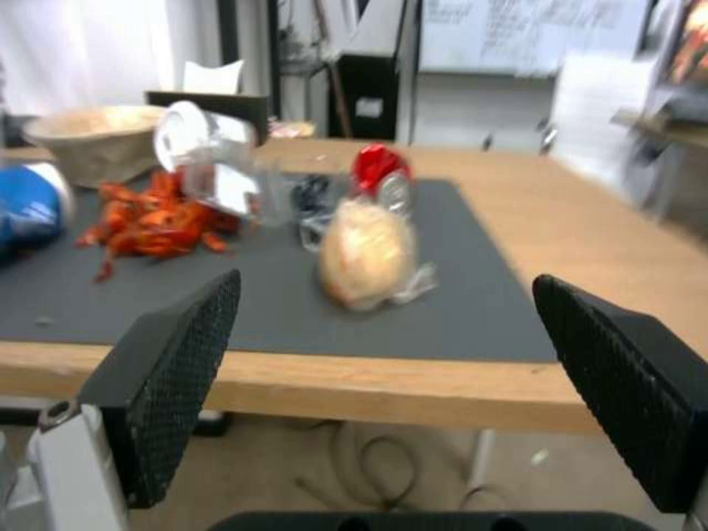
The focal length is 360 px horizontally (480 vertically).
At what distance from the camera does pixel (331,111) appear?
The depth is 2.777 meters.

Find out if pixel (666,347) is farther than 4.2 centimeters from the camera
Yes

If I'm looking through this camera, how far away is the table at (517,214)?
Roughly 0.521 meters from the viewpoint.

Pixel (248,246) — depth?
Maybe 0.387 meters.

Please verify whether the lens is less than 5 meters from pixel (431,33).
Yes

